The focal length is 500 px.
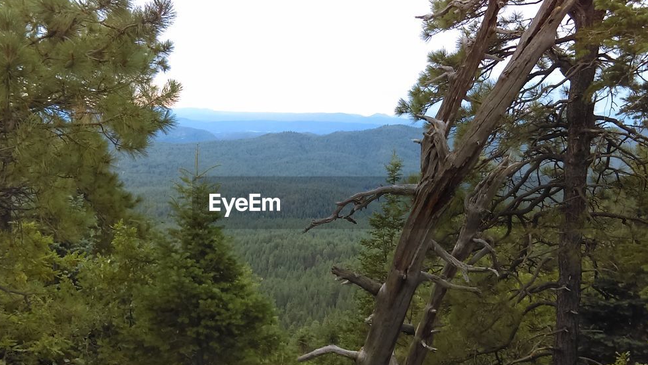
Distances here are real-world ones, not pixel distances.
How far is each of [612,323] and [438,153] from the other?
23.9 feet

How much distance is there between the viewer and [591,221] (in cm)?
688

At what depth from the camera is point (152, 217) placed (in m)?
18.5

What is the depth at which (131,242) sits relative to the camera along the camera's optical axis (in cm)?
1141

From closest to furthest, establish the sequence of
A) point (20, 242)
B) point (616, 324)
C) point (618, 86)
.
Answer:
point (618, 86) → point (20, 242) → point (616, 324)

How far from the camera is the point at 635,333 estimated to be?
29.0ft

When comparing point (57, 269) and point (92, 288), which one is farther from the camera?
point (57, 269)

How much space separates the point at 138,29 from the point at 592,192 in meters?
6.95

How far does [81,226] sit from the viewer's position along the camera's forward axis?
24.1 ft

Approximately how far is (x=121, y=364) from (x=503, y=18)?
9.38 meters

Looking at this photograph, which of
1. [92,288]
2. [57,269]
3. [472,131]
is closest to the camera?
[472,131]

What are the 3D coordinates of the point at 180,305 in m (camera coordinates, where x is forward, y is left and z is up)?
(9.93, 2.90, -2.47)

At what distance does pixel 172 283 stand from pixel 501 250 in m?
6.14

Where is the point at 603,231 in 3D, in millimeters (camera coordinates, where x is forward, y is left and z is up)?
(6904, -3854, -674)

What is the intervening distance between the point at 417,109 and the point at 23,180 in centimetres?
569

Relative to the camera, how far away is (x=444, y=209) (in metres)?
4.50

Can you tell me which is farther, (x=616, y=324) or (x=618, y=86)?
(x=616, y=324)

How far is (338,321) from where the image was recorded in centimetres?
3258

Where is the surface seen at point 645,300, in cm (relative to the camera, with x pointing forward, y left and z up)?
(840, -541, -199)

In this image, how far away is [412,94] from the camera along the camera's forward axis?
8.09 metres

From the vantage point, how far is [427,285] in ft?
49.2

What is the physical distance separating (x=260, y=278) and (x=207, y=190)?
3161 millimetres

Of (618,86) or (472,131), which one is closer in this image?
(472,131)
